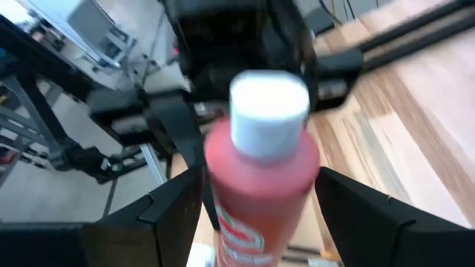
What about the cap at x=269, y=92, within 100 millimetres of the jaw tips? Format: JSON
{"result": true}

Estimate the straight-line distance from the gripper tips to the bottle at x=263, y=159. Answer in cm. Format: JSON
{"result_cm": 2.2}

